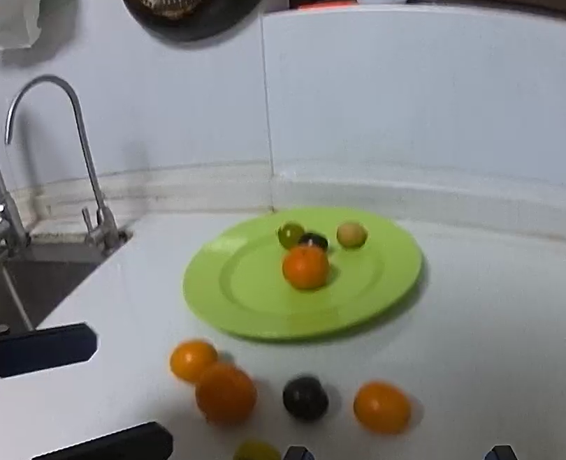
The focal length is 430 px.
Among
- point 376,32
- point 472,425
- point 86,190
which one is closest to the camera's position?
point 472,425

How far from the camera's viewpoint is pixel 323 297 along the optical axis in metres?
0.358

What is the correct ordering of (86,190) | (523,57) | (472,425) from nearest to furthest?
(472,425), (523,57), (86,190)

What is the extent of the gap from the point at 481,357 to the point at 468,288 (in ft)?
0.292

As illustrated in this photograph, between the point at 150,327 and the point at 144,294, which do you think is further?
the point at 144,294

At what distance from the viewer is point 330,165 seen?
504 mm

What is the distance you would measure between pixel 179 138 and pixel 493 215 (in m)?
0.407

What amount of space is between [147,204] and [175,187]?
63mm

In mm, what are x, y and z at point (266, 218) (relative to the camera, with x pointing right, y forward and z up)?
(-19, 483, 13)

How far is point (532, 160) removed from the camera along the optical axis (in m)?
0.403

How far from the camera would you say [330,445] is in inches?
9.04

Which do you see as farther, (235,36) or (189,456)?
(235,36)

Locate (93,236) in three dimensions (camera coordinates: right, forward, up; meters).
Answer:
(-0.250, 0.532, 0.005)

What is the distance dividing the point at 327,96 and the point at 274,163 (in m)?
0.109

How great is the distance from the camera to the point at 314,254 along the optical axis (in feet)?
1.192

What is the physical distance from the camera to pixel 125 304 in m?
0.411

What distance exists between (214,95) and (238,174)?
109 millimetres

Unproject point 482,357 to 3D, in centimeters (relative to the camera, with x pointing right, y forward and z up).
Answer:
(14.1, 27.3, -8.8)

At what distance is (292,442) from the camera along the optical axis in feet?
0.776

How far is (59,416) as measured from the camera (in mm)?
287

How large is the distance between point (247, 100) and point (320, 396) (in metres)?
0.374

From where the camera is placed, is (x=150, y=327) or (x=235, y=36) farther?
(x=235, y=36)

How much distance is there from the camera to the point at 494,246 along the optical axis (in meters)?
0.410
